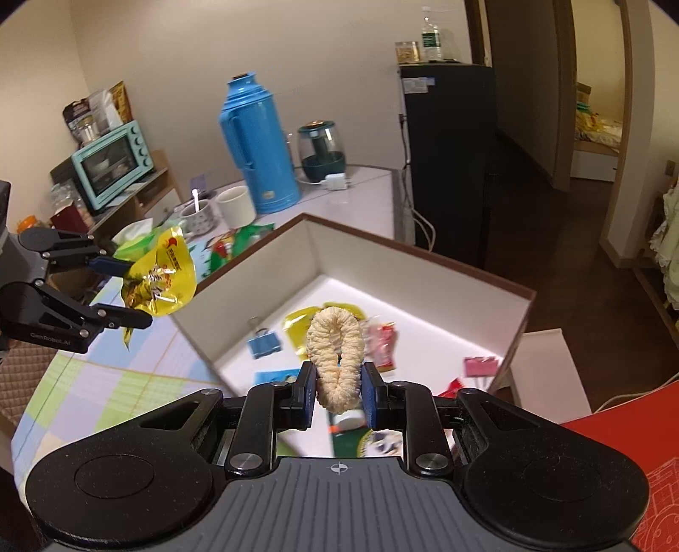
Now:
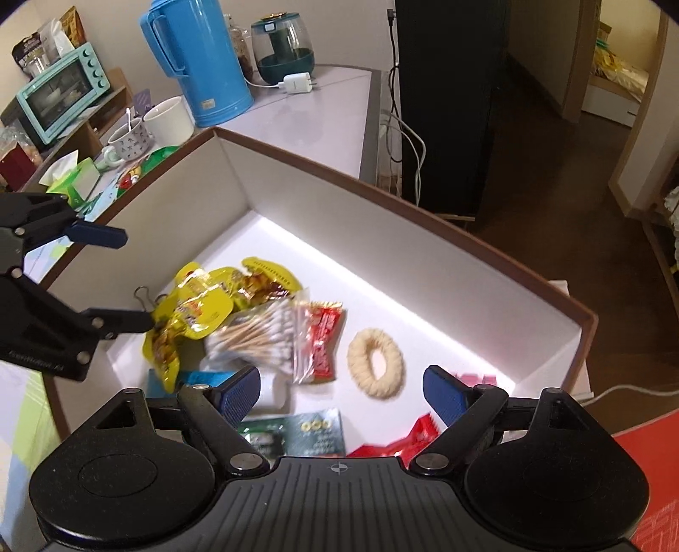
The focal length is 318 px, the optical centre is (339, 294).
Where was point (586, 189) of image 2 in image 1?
[580, 250]
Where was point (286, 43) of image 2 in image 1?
[324, 147]
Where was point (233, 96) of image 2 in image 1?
[286, 189]
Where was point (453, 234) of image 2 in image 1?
[457, 266]
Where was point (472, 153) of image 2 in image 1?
[474, 232]
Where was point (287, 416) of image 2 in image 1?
hidden
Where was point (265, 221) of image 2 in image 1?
[333, 281]
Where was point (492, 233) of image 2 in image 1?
hidden
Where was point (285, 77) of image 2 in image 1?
[327, 176]
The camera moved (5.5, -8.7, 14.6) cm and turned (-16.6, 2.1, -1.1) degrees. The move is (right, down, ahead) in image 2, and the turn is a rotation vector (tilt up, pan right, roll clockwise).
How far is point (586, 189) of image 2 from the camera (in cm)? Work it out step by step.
Same point in image 1: (580, 250)
Lens distortion: too large to triangulate
Estimated depth ≈ 130.1 cm
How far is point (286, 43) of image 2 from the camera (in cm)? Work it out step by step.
Same point in image 1: (324, 147)
Lens distortion: too large to triangulate
Estimated depth ≈ 49.9 cm
